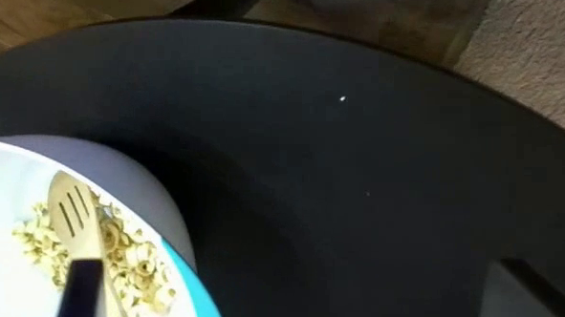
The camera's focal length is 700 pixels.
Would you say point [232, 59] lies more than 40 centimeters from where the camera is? yes
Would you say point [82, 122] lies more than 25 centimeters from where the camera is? yes
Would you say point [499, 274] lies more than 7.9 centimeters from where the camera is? yes
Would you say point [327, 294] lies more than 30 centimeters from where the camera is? yes
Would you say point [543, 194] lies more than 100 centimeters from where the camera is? no
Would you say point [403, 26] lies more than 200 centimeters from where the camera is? no
